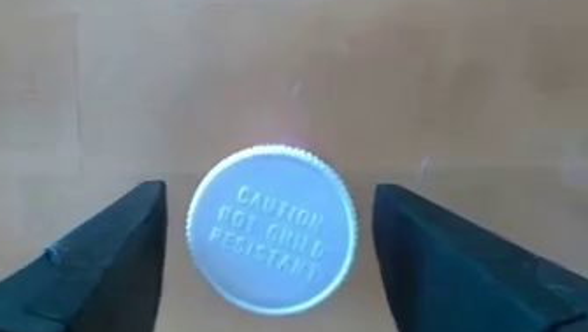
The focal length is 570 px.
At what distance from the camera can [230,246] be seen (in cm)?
9.6

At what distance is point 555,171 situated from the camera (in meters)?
0.154

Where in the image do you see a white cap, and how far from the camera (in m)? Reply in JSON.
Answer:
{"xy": [272, 232], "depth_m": 0.096}

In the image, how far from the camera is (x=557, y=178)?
154 mm

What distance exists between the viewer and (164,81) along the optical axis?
0.155 metres

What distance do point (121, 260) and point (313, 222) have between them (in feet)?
0.112

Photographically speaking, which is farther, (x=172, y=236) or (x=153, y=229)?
(x=172, y=236)

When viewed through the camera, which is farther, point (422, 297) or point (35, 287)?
point (422, 297)

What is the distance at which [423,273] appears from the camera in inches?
3.53

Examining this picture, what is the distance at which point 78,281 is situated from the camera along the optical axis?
0.065 meters

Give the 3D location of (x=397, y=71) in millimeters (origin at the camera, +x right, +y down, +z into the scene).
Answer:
(27, -25, 152)

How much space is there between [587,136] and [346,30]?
6.6 cm

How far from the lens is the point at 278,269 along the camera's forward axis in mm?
96

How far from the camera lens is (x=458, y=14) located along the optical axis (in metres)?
0.150

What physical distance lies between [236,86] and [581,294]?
10.4 centimetres

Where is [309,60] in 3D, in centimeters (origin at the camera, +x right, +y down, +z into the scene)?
(0.4, -2.9, 15.3)

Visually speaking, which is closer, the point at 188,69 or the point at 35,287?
the point at 35,287
